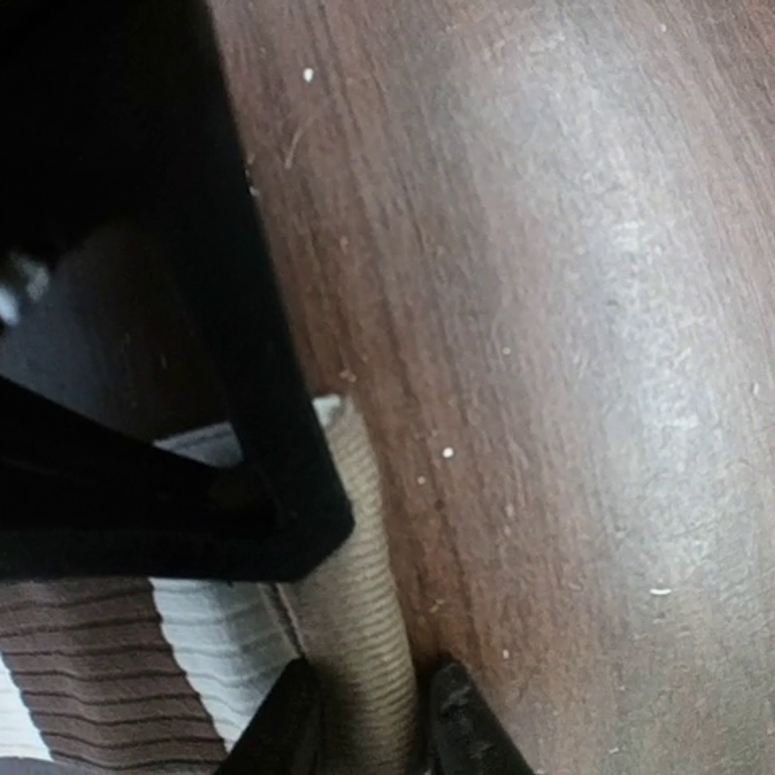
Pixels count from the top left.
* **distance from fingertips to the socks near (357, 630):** 0.7 in
